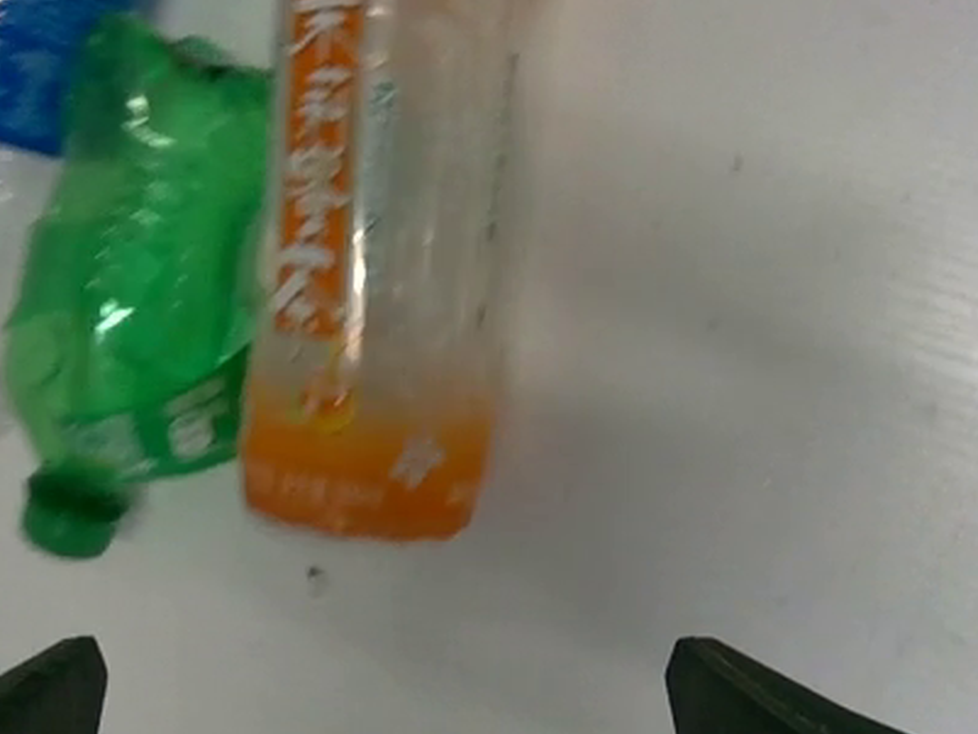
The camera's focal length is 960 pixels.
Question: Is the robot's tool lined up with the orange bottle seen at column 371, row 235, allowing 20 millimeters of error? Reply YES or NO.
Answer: YES.

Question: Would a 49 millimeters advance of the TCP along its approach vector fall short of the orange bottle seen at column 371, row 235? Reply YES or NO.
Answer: YES.

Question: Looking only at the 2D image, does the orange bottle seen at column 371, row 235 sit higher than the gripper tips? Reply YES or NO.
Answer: YES.

